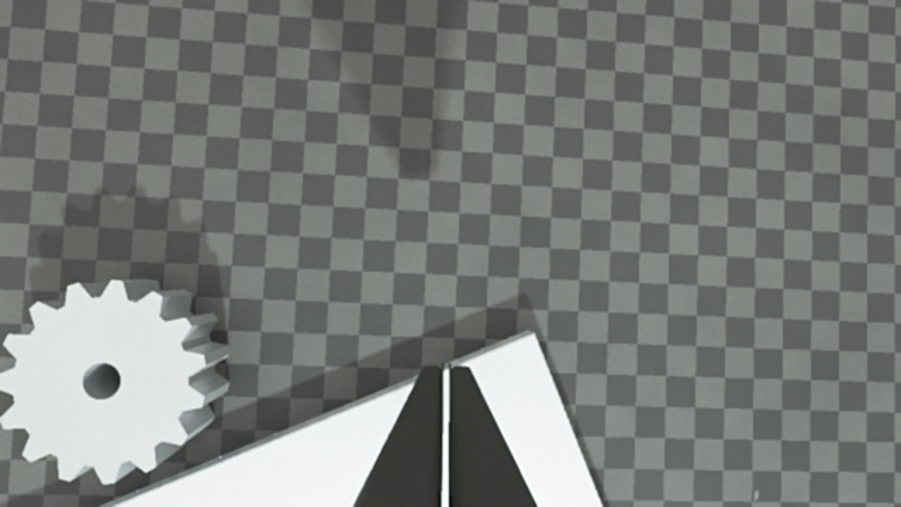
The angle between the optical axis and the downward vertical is 5°.
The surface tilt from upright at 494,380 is 90°.
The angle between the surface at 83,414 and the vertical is 90°.
